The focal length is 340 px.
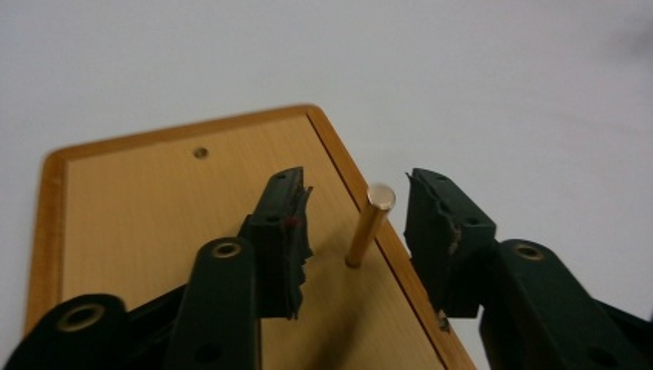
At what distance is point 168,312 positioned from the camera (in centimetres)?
6.5

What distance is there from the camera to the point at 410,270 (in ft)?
0.396

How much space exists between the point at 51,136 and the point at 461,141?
0.222 meters

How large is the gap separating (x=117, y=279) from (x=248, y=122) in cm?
8.4

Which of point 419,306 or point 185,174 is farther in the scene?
point 185,174

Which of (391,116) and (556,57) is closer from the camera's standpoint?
(391,116)

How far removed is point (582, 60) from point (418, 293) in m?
0.280

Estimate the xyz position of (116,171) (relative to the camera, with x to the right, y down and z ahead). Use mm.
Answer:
(-84, -5, 133)

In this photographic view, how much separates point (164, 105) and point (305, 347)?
157 millimetres

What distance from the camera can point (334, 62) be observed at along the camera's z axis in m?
0.235

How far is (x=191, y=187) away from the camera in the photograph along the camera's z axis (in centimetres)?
13.3

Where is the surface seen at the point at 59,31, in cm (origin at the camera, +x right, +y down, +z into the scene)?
(-18.1, -10.4, 22.5)

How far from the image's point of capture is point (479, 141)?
20.0cm

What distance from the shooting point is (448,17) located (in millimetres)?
296

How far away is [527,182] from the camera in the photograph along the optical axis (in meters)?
0.184

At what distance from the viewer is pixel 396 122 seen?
0.203 m

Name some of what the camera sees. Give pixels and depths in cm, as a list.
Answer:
- slim brass peg (370, 227): 9.7 cm
- flat rectangular wooden board (156, 216): 12.3 cm

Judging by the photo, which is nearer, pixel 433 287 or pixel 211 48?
pixel 433 287
